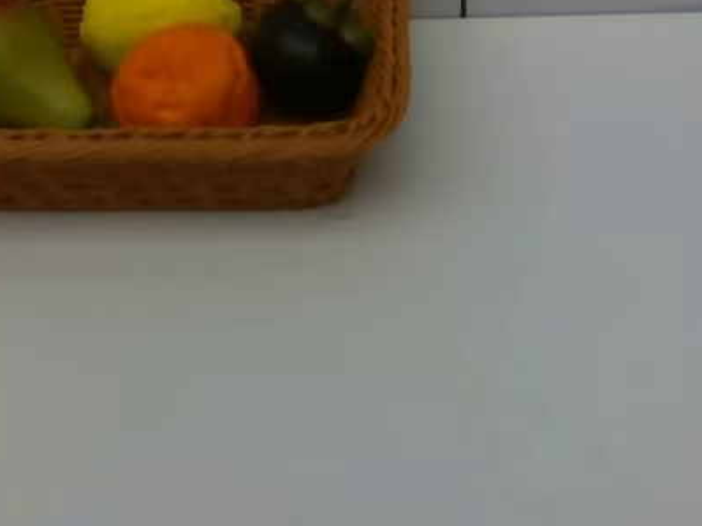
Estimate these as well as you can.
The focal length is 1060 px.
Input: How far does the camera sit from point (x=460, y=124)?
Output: It's roughly 59.9 centimeters from the lens.
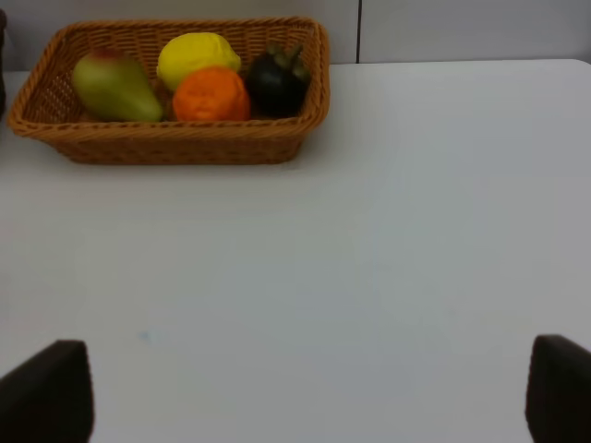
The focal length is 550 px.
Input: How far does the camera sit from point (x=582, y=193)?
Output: It's roughly 50.4 centimeters from the lens.
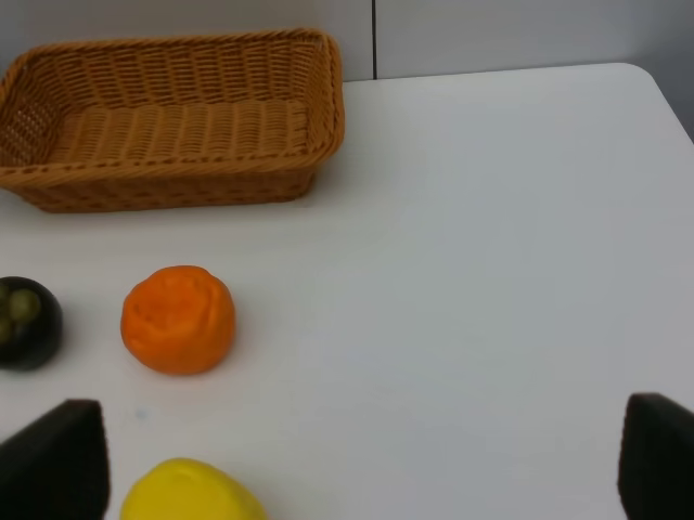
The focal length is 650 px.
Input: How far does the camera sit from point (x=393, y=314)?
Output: It's roughly 47.5 centimeters from the lens.
